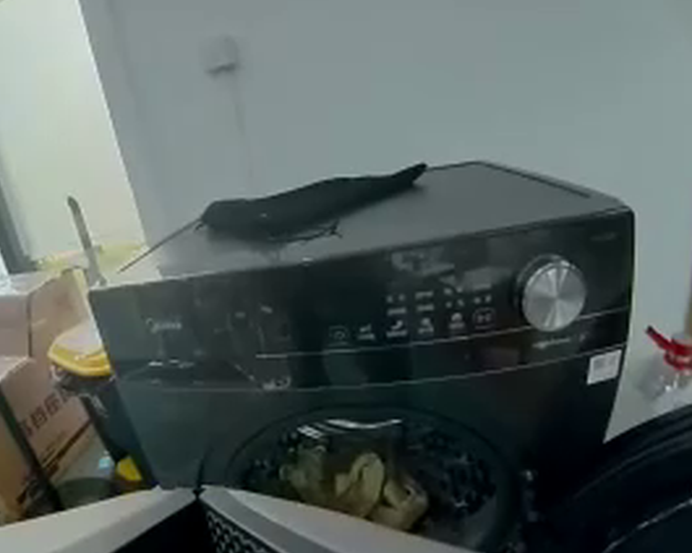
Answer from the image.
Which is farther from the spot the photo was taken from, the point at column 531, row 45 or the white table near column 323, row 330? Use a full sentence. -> I can't tell, because I don't see any white table.
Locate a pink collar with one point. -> No pink collar in view, so I can't say.
